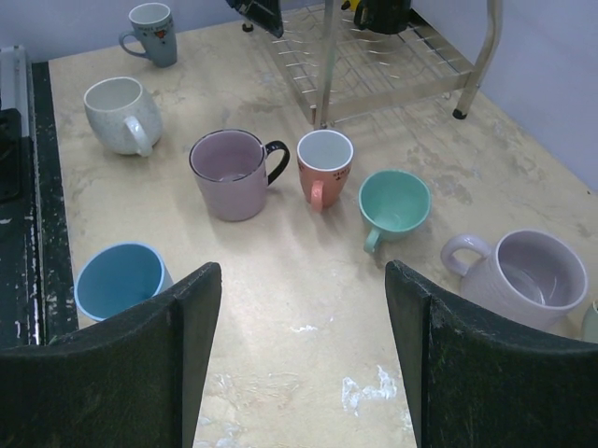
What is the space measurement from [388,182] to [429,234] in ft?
0.294

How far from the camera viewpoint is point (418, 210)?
0.453 m

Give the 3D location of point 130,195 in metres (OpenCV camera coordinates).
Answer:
(-0.245, -0.047, 0.512)

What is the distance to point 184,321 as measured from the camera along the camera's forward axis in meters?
0.104

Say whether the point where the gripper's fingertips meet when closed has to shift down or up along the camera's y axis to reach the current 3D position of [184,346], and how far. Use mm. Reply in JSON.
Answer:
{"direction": "down", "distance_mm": 18}

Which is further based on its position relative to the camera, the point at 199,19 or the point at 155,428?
the point at 199,19

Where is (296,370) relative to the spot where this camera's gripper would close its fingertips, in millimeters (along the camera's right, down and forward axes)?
(-8, 133, 236)

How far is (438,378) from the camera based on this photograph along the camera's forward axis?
9.1 centimetres

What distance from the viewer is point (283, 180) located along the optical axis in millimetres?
531

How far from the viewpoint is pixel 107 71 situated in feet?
2.209

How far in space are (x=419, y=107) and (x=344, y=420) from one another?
0.506 m

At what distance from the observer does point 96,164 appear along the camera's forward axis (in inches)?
21.36

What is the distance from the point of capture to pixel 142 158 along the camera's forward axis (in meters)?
0.552

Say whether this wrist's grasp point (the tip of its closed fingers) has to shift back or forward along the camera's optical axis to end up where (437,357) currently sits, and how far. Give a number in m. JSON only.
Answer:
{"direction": "back", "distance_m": 0.058}

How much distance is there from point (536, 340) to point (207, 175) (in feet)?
1.447

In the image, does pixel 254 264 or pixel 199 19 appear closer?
pixel 254 264

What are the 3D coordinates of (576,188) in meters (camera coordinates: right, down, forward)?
(0.400, -0.060, 0.535)

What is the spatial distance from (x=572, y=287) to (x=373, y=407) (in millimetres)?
234

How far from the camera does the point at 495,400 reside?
64mm

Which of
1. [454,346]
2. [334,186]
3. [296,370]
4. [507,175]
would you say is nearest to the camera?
[454,346]

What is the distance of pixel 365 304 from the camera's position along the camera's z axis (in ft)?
1.404

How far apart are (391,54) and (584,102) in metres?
0.347

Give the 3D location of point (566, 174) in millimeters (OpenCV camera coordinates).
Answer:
(397, -83, 550)

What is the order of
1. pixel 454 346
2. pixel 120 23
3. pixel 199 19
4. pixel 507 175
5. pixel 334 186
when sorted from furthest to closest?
1. pixel 199 19
2. pixel 120 23
3. pixel 507 175
4. pixel 334 186
5. pixel 454 346

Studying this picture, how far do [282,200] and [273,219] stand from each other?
0.035m

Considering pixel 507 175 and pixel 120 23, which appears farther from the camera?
pixel 120 23

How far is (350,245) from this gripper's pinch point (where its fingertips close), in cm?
32.9
